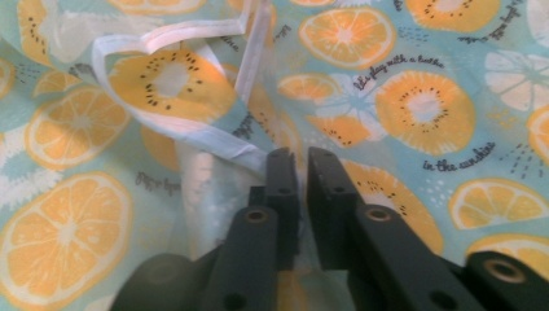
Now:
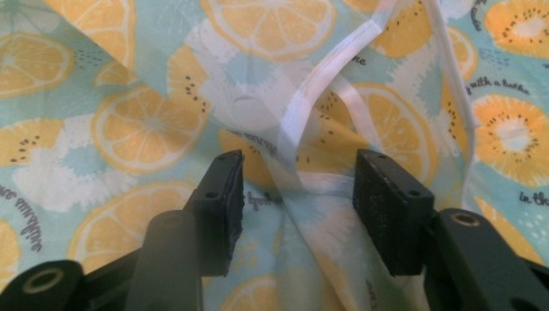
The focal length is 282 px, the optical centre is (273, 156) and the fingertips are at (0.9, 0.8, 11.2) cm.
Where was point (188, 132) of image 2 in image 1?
[113, 127]
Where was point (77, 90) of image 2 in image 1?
[18, 103]
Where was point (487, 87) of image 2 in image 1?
[403, 64]
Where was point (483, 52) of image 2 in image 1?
[402, 31]
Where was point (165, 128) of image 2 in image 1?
[92, 125]
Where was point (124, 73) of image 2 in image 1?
[61, 80]
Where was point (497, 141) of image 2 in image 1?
[408, 115]
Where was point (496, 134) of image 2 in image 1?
[407, 107]
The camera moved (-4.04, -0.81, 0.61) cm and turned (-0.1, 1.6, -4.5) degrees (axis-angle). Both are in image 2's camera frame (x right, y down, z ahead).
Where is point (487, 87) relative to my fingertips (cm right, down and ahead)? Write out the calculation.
Same point in image 1: (403, 64)
Lens distortion: small
Without the rotation = (403, 64) rotated by (0.1, -1.6, 4.5) degrees = (400, 75)
Disparity in x = 400 - 487 = -87 px
Pixels from centre = 400 - 273 = 127 px
Depth = (focal length * move right - pixels from centre * move ahead) / disparity = (282 * (-4.04) - 127 * 0.61) / (-87) = (-1139.28 - 77.47) / (-87) = -1216.75 / (-87) = 14.0 cm
Right of the camera: about 10.8 cm
Down from the camera: about -3.5 cm
From the fingertips = (right, down, depth) - fingertips = (10.8, -3.5, 14.0) - (0.9, 0.8, 11.2) = (9.9, -4.3, 2.8) cm
Would closing now pinch that exact spot? no
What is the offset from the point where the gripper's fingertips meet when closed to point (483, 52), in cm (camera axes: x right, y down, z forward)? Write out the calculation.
Same point in image 1: (402, 31)
Lens distortion: small
Without the rotation = (402, 31) rotated by (0.1, -1.6, 4.5) degrees = (402, 42)
Disparity in x = 402 - 483 = -81 px
Pixels from centre = 402 - 273 = 129 px
Depth = (focal length * move right - pixels from centre * move ahead) / disparity = (282 * (-4.04) - 129 * 0.61) / (-81) = (-1139.28 - 78.69) / (-81) = -1217.97 / (-81) = 15.0 cm
Right of the camera: about 11.3 cm
Down from the camera: about -5.6 cm
From the fingertips = (right, down, depth) - fingertips = (11.3, -5.6, 15.0) - (0.9, 0.8, 11.2) = (10.4, -6.4, 3.8) cm
Would closing now pinch that exact spot? no
